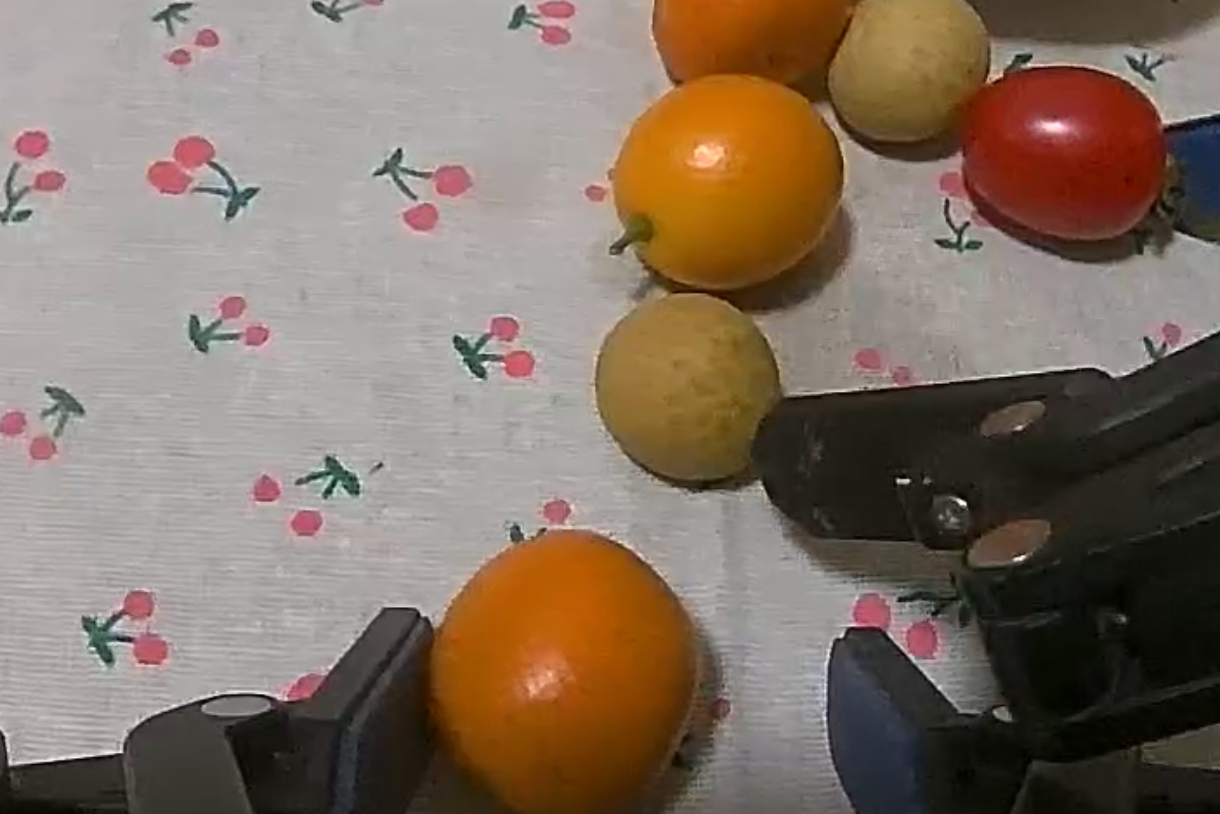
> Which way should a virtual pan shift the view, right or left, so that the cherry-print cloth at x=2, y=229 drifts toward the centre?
left
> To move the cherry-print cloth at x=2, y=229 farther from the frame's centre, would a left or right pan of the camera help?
right
